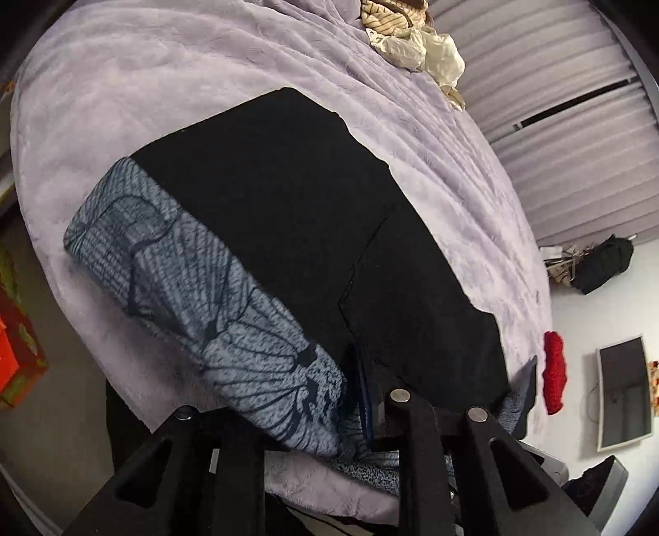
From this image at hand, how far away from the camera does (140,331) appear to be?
0.09 m

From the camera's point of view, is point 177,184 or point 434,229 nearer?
point 177,184

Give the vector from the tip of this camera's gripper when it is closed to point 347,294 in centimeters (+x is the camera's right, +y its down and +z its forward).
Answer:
(1.0, -2.8, 0.7)

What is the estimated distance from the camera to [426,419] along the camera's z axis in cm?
6.2

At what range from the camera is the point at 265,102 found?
0.467 feet

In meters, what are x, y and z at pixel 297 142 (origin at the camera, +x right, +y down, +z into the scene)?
(-0.021, -0.088, 0.144)

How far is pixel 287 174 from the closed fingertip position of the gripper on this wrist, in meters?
0.10

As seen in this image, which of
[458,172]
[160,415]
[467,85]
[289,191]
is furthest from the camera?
[467,85]

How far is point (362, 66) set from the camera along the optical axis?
25.9cm

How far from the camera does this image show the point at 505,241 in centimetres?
44.8

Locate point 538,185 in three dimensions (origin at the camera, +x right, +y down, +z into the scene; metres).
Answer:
(1.524, -0.697, 1.293)

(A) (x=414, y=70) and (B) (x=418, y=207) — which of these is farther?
(A) (x=414, y=70)

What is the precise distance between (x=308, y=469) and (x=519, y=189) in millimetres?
2072

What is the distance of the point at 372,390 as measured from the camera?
78 mm

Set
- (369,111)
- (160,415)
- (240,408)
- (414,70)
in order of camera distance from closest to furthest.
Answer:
1. (240,408)
2. (160,415)
3. (369,111)
4. (414,70)

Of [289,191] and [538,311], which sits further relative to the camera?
[538,311]

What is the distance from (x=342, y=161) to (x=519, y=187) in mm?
1962

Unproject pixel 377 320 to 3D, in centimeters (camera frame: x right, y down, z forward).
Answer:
(2.7, 2.3, 14.6)

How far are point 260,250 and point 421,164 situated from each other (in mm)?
271

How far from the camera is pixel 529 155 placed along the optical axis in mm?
1217

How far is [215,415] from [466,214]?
1.343 feet

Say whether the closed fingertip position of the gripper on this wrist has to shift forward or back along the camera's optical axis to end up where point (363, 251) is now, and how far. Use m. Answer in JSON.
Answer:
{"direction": "forward", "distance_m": 0.023}

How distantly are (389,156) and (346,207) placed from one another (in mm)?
140

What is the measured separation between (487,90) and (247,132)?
1965 mm

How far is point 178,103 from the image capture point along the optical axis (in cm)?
10.7

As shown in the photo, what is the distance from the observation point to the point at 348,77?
0.774 feet

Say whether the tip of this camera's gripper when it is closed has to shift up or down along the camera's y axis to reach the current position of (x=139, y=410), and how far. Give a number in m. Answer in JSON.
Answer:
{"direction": "down", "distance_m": 0.025}
